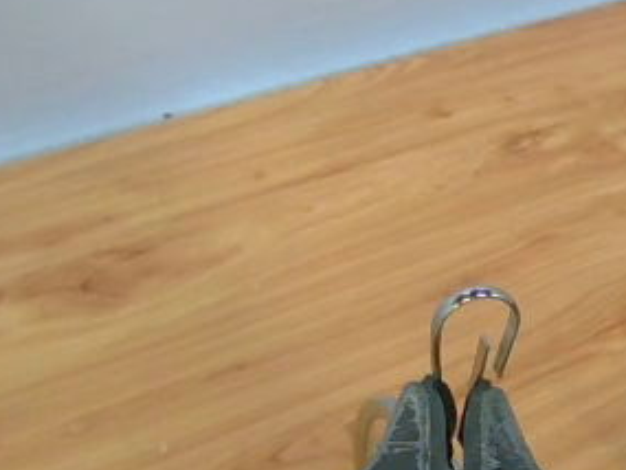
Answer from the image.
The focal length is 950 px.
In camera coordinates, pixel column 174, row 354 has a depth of 54 cm.
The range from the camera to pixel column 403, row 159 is 67 cm.
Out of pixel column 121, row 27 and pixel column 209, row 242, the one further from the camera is pixel column 121, row 27.
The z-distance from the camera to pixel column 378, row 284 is 57 cm.
